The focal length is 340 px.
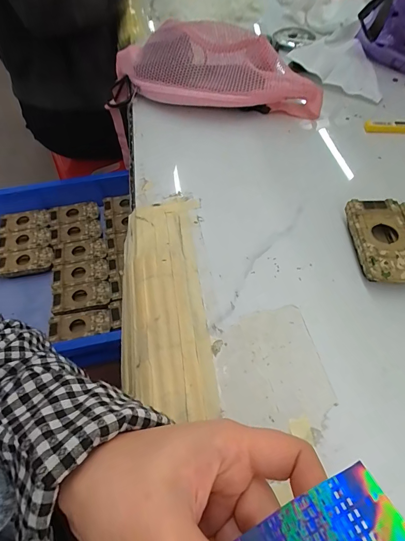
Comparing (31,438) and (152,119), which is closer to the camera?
(31,438)

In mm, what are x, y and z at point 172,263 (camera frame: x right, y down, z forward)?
(-30, -7, 333)

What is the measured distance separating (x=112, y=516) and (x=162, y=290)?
0.644 feet

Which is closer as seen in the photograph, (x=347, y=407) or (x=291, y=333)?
(x=347, y=407)

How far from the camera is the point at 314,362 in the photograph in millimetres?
275

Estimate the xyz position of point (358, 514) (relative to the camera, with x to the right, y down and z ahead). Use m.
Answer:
(0.060, 0.094, 0.130)

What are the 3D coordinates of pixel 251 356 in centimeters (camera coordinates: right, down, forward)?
(4.1, 7.2, 28.1)

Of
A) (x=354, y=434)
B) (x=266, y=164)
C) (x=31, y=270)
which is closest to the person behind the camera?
(x=354, y=434)

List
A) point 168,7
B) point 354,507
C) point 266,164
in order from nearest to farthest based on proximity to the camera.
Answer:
1. point 354,507
2. point 266,164
3. point 168,7

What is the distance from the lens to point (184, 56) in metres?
0.497

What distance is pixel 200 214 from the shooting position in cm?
37.8

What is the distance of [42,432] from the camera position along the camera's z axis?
159mm

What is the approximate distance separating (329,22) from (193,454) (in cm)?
77.0

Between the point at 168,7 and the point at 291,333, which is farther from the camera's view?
the point at 168,7

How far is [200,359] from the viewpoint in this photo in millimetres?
276

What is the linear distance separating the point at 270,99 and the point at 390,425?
421 millimetres

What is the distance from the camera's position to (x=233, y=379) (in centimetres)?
27.0

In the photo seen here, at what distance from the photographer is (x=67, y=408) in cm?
17.5

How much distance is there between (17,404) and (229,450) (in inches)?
4.62

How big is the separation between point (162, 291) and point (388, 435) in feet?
0.691

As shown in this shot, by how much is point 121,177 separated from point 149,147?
23.3 cm

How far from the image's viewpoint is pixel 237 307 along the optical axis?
1.010 ft

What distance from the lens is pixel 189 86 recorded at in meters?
0.471
